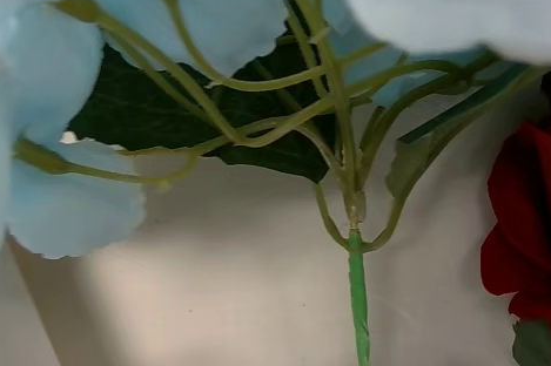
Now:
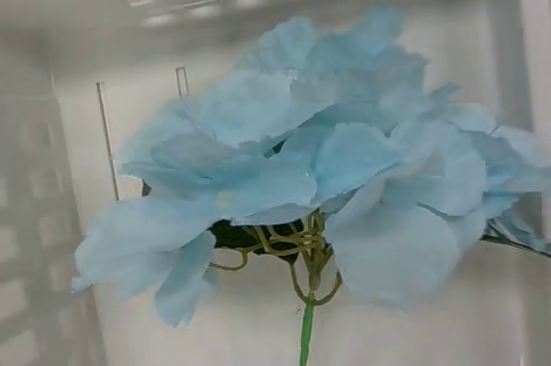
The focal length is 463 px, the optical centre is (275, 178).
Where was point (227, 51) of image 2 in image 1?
out of view
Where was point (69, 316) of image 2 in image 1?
out of view
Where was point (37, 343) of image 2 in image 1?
out of view
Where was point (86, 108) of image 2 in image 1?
out of view
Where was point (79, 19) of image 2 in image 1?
out of view
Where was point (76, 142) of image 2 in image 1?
out of view
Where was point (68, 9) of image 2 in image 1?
out of view
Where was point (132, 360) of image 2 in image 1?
out of view
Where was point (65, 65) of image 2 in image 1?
out of view
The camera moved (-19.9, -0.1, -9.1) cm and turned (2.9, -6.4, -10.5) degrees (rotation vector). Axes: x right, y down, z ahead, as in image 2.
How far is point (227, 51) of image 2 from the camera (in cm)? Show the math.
Same point in image 1: out of view, so can't triangulate
Depth: about 24.7 cm
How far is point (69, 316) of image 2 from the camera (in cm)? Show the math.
Same point in image 1: out of view, so can't triangulate
Depth: about 24.6 cm
